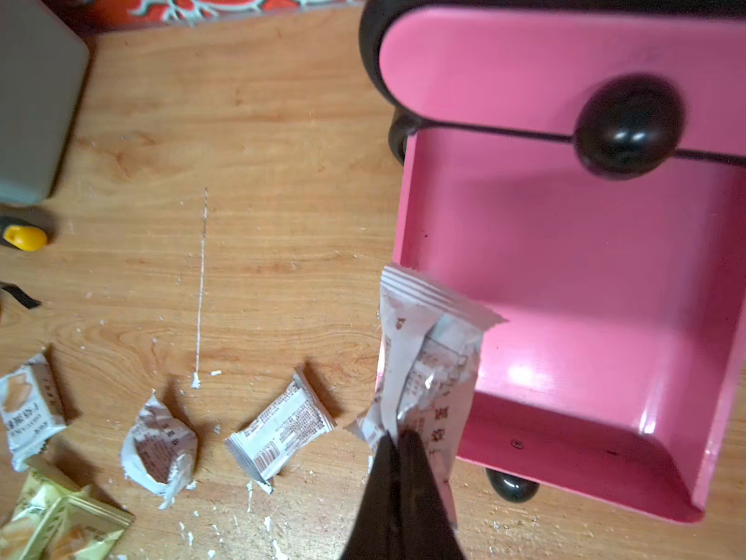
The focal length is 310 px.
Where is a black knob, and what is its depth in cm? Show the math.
Pixel: (628, 131)
Edge pixels: (600, 89), (657, 165)
Size in the image = √((657 - 600)² + (165 - 89)²) = 95 px
Actual size ≈ 3.0 cm
Depth = focal length · actual size / size in the image = 310 · 3.0 / 95 = 9.8 cm
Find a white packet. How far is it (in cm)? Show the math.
Pixel: (158, 451)
Edge pixels: (132, 427), (189, 482)
Size in the image = √((189 - 132)² + (482 - 427)²) = 79 px
Actual size ≈ 6.0 cm
Depth = focal length · actual size / size in the image = 310 · 6.0 / 79 = 23.5 cm
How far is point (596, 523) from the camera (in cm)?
21.2
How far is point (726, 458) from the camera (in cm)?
20.7
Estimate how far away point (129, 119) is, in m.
0.352
